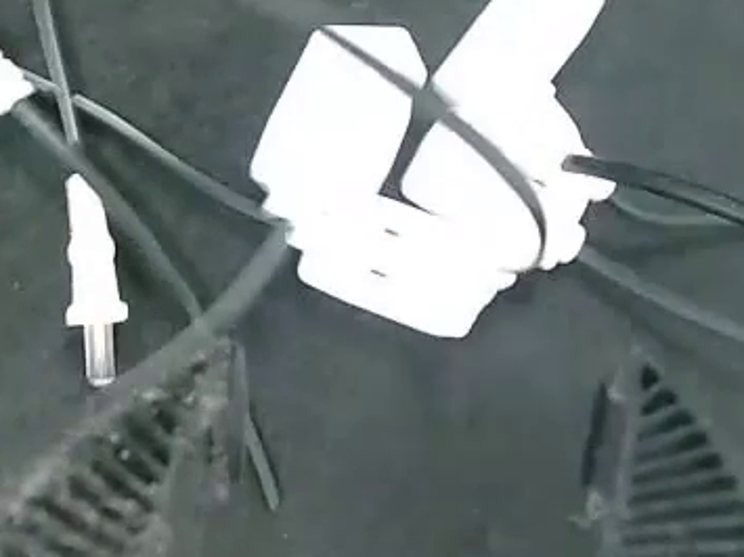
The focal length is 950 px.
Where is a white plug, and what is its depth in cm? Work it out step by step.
Pixel: (99, 306)
Edge pixels: (96, 193), (96, 384)
Apparent size = 384 - 193 = 191 px
Physical size: about 5.0 cm
Distance = focal length * physical size / apparent size = 950 * 5.0 / 191 = 24.9 cm
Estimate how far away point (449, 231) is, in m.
0.267
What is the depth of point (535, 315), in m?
0.292
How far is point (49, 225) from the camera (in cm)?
25.0
